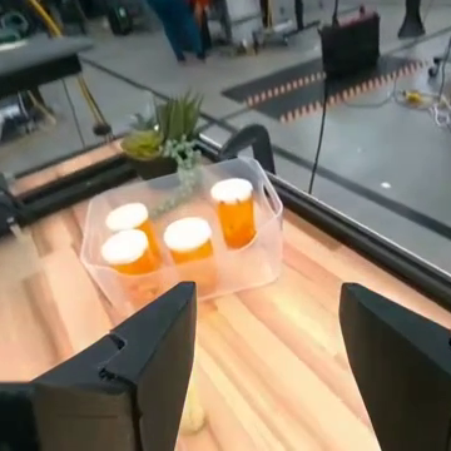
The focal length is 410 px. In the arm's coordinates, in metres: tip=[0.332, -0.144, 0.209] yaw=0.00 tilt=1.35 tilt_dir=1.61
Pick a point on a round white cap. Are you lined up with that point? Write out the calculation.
Round white cap: pixel (125, 246)
Spot straight below the gripper: below the image
Error right in the image ≈ -0.145 m
Error up in the image ≈ 0.243 m
Image right, in the arm's axes = (cos(yaw), sin(yaw)) = (cos(0.00), sin(0.00)) = (1.000, 0.000)
Image up, in the arm's axes = (-sin(yaw), cos(yaw)) = (0.000, 1.000)
Move = error right × image right + error up × image up = -0.145 × (1.000, 0.000) + 0.243 × (0.000, 1.000) = (-0.145, 0.243) m
Goal = tip + move = (0.332, -0.144) + (-0.145, 0.243) = (0.187, 0.099) m
Distance to move = √((-0.145)² + 0.243²) = 0.283 m
Lined up (within 0.02 m)? 0.283 ≥ 0.02, so no
